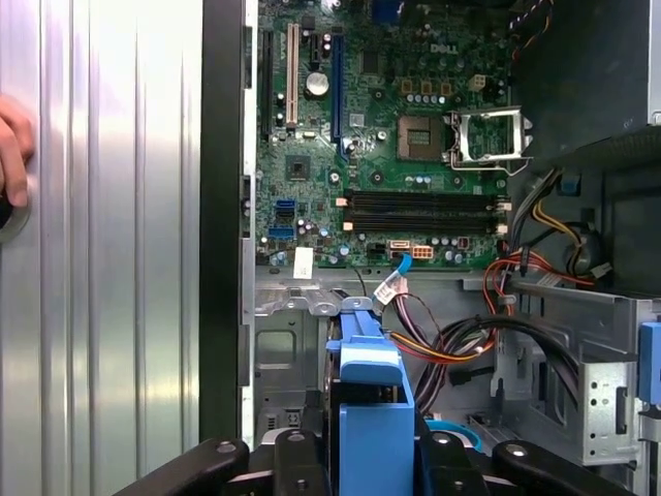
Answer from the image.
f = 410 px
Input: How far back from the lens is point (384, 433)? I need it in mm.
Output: 110 mm
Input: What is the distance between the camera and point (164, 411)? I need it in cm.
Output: 36.8 cm
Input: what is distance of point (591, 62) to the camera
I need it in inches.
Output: 11.4 in
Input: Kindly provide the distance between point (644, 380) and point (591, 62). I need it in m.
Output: 0.217 m
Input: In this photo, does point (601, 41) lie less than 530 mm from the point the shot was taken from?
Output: yes
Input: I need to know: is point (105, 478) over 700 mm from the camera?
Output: no
